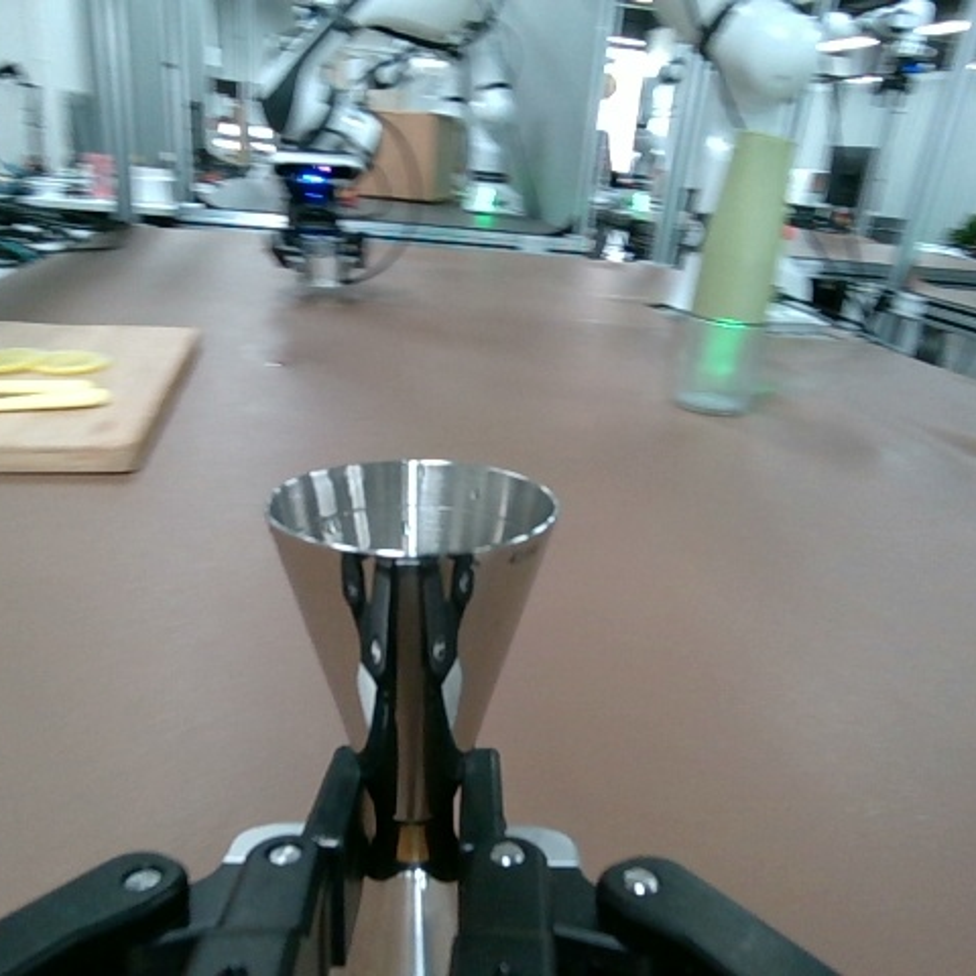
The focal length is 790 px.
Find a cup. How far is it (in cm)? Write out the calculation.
Position in the image: (716, 360)
Opposite edges: (675, 362), (758, 370)
Size in the image = √((758 − 675)² + (370 − 362)²) = 83 px
Actual size ≈ 7.3 cm
Distance = focal length × actual size ÷ size in the image = 790 × 7.3 ÷ 83 = 69.5 cm
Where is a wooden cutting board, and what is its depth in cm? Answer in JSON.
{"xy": [98, 438], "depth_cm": 47.8}
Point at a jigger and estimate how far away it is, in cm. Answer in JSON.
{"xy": [409, 558], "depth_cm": 11.7}
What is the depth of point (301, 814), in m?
0.248
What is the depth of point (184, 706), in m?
0.288
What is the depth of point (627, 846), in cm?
24.7
